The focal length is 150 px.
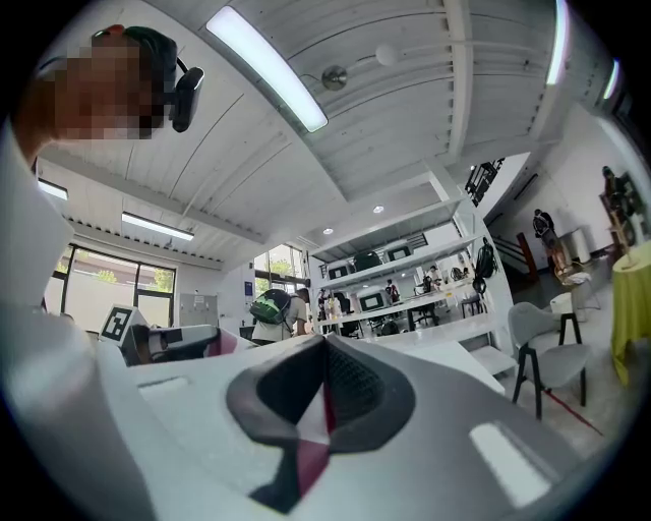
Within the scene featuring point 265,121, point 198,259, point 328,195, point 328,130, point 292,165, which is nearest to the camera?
point 265,121

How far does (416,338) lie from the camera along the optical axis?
54.30 inches

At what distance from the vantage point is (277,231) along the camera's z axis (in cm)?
315.0

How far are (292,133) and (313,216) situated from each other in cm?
161.5

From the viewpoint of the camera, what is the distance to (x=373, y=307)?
4.972ft

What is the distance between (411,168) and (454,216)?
1.001 meters

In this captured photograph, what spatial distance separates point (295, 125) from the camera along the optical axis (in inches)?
51.64

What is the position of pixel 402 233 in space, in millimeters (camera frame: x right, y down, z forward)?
(984, -349, 1871)

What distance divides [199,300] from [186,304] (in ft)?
1.070

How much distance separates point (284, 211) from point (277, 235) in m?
0.681

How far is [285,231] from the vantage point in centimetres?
306.2

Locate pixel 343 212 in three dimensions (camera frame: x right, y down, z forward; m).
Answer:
(0.287, -0.835, 2.589)

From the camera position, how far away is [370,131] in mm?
1511

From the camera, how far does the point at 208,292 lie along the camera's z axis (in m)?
3.224

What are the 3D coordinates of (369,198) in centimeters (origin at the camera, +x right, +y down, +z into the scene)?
(69.7, -99.5, 234.9)

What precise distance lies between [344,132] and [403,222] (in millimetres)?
1257

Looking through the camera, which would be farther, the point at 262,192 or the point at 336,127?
the point at 262,192

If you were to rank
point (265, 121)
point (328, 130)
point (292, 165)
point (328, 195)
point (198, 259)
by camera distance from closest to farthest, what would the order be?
point (265, 121), point (328, 130), point (292, 165), point (328, 195), point (198, 259)

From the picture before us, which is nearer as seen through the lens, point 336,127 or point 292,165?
point 336,127

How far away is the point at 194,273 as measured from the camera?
3.090 m

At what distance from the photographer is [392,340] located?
155.0cm

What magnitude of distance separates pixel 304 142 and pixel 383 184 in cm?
139.6

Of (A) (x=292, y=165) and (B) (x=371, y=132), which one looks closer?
(B) (x=371, y=132)
